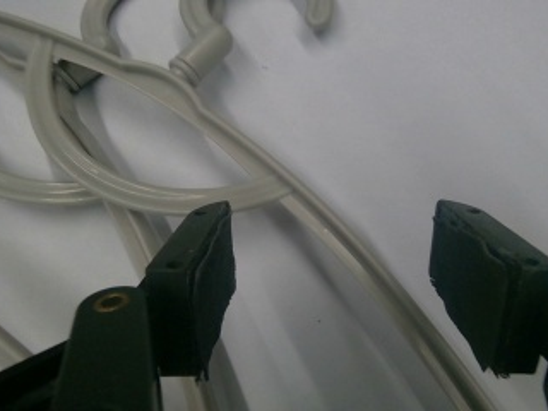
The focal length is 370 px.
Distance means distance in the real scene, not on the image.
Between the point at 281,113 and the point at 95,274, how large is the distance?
94mm

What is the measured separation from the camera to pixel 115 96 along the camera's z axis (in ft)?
0.547

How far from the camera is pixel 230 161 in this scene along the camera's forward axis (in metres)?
0.149

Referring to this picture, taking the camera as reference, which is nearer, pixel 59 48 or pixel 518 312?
pixel 518 312

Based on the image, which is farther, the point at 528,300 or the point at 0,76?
the point at 0,76

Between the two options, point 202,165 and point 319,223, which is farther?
point 202,165

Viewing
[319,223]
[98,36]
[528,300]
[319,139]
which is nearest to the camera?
[528,300]

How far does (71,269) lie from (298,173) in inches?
3.64

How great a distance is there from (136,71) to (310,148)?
0.074 meters

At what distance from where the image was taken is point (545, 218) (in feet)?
0.412

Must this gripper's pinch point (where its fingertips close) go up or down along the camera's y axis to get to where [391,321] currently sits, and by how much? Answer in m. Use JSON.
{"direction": "down", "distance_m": 0.032}

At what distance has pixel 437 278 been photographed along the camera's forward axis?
9.4 centimetres

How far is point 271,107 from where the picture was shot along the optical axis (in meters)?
0.155

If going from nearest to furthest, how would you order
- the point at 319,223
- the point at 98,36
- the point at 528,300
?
the point at 528,300 < the point at 319,223 < the point at 98,36

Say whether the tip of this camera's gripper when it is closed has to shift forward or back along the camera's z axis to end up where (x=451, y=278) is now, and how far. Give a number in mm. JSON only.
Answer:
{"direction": "back", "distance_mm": 27}

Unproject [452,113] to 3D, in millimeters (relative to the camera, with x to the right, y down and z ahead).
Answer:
(71, -37, 143)

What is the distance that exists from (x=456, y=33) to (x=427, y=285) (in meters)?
0.110

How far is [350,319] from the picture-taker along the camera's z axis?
124 mm

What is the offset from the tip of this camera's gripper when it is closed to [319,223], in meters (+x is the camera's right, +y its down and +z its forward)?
(-0.002, -0.001, 0.010)

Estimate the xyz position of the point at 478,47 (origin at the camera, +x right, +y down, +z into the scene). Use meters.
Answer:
(0.087, -0.067, 0.151)

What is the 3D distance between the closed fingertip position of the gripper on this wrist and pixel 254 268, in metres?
0.036

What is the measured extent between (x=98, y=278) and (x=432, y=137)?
13.7cm

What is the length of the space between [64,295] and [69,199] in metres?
0.035

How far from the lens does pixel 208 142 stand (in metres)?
0.153

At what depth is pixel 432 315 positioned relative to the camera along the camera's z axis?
0.121 metres

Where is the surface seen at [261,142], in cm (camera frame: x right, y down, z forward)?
(-0.5, -2.5, 15.0)

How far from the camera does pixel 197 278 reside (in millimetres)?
70
